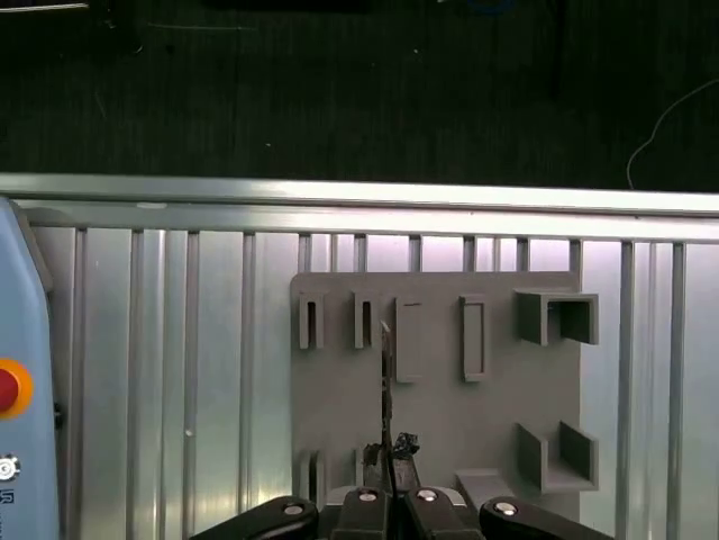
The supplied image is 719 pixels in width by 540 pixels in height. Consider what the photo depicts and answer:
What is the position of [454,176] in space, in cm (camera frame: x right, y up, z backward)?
(24.5, 25.4, -113.2)

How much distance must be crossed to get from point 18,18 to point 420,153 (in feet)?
3.39

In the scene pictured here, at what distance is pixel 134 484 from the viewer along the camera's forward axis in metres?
0.31

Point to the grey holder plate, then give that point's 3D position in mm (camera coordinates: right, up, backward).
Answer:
[449, 440], at (65, -117, -316)

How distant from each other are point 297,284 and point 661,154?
1238 mm

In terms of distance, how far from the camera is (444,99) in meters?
1.13

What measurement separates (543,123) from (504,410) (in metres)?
1.03

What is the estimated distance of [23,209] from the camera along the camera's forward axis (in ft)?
1.02

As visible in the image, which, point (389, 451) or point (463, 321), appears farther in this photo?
point (463, 321)

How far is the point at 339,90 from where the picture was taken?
1.12m

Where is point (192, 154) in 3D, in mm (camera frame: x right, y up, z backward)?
(-412, 302, -1105)

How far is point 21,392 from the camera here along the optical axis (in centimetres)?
27.2

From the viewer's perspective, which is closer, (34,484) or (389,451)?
(389,451)

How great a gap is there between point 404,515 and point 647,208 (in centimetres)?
31.3

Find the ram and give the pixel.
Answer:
(384, 377)

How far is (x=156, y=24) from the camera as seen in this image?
1.10 metres

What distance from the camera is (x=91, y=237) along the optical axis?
0.31 metres

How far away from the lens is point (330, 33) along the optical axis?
111.4 cm

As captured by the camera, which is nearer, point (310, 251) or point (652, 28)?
point (310, 251)
